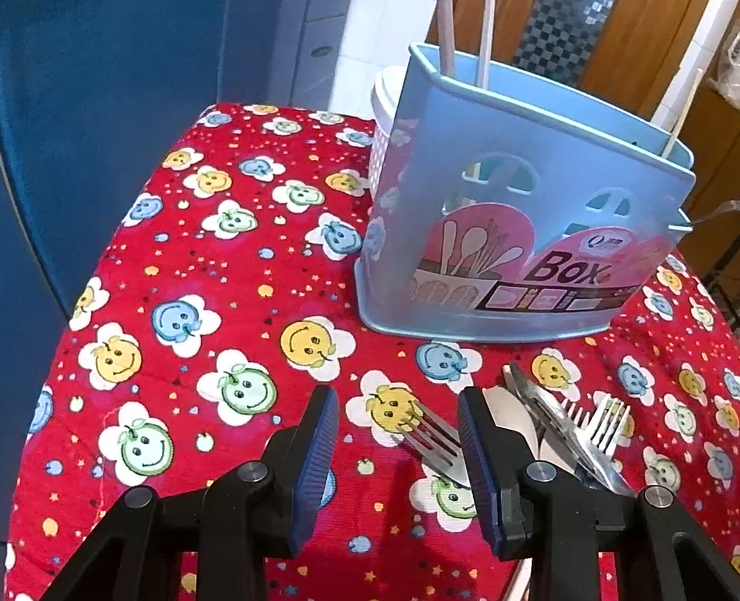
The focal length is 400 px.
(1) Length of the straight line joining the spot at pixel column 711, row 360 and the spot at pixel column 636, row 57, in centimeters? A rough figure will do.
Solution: 127 cm
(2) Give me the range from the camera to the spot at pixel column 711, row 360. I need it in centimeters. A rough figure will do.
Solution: 26 cm
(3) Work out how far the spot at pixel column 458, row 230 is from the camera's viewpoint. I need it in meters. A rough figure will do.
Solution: 0.17 m
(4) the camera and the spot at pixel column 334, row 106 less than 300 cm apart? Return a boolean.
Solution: True
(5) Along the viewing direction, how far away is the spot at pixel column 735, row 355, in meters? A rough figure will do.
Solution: 0.27 m
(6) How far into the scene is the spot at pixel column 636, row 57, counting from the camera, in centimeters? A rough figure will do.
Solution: 94 cm
